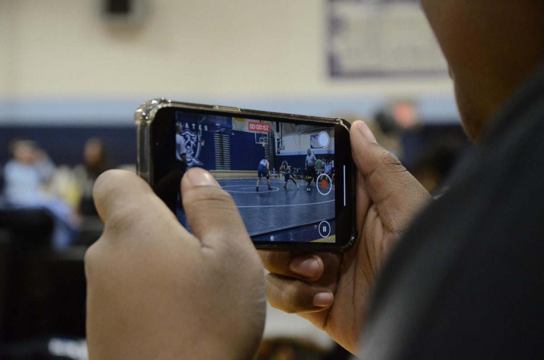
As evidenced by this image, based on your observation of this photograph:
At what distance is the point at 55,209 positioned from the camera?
3674mm

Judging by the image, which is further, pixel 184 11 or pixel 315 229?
pixel 184 11

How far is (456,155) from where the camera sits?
241 cm

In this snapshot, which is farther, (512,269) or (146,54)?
(146,54)

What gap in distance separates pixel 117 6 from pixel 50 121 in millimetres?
1629

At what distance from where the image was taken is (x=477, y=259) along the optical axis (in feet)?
0.81

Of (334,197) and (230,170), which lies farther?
(334,197)

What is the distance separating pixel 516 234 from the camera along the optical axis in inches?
9.5

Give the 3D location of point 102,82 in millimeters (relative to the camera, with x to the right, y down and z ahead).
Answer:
(-2082, -1204, 6262)

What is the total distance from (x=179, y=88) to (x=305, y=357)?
4.94 meters

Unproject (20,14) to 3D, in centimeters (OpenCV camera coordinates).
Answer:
(-306, -202, 619)

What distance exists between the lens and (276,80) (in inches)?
241

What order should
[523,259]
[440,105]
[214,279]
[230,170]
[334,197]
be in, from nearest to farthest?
[523,259] < [214,279] < [230,170] < [334,197] < [440,105]

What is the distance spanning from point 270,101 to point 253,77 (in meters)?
0.35

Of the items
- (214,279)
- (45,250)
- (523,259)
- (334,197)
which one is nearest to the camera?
(523,259)

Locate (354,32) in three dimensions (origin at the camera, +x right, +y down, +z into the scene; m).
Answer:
(0.95, -1.70, 5.88)

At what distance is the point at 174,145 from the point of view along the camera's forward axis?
0.65 meters

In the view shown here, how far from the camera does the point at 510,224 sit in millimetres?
243

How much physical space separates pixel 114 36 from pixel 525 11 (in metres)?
6.41

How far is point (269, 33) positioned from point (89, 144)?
246 cm

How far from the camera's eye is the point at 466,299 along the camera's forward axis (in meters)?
0.24

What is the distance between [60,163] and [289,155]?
6100 mm

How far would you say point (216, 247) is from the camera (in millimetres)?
486
